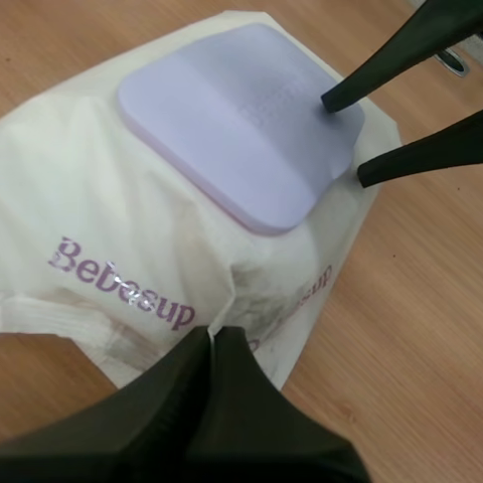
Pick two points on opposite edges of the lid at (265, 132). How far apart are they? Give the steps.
Physical span ≈ 7.7 cm
Edge pixels: (172, 52), (328, 186)
Span in the image = sqrt((328 - 172)^2 + (186 - 52)^2) = 206 px
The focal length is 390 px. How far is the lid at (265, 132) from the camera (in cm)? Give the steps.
Depth = focal length * physical span / span in the image = 390 * 7.7 / 206 = 14.6 cm
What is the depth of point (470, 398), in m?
0.220
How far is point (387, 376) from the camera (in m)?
0.203
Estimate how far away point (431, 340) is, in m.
0.231
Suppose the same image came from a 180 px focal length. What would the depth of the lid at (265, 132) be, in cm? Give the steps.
Depth = focal length * physical span / span in the image = 180 * 7.7 / 206 = 6.7 cm
